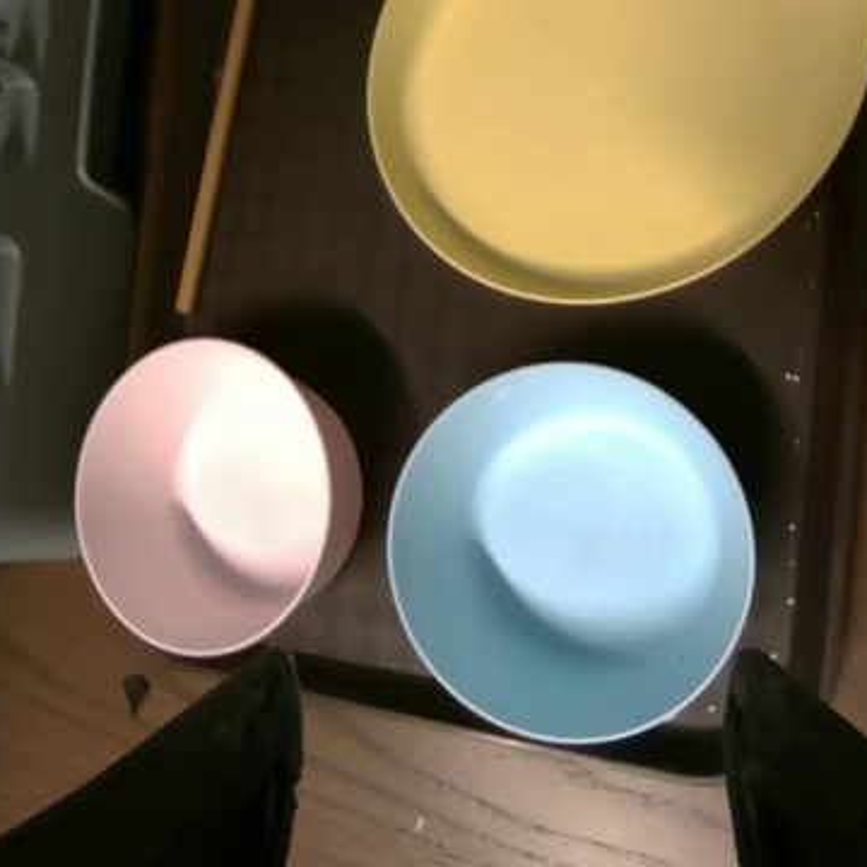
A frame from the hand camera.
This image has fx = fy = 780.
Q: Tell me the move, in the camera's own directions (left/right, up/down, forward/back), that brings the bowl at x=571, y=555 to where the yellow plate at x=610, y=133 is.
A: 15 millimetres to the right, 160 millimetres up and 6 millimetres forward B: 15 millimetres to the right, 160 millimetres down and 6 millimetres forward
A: A
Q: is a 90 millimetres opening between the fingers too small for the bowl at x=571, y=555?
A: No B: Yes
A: B
